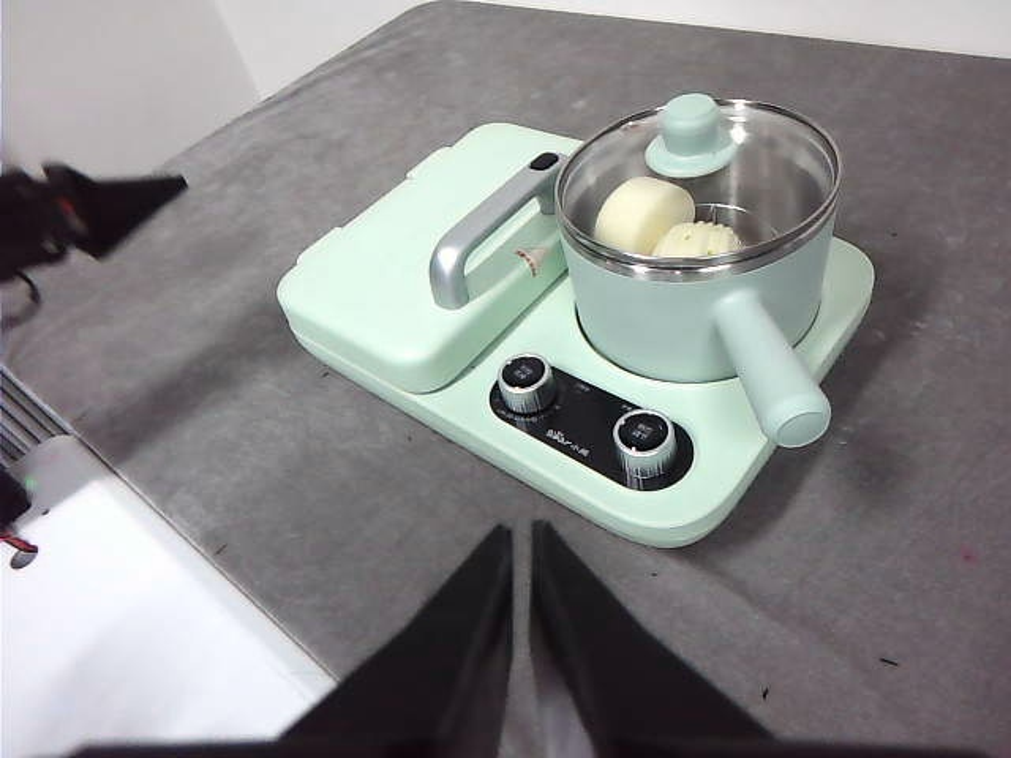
**One statement says the mint-green round steamer pot @ [721, 316] is right of the image centre; another says it is left. Which should be rejected, the first or the second?**
the second

**A card covers exactly one half of the image, left or right. Which half must it be if the mint-green round steamer pot @ [721, 316] is showing?**
left

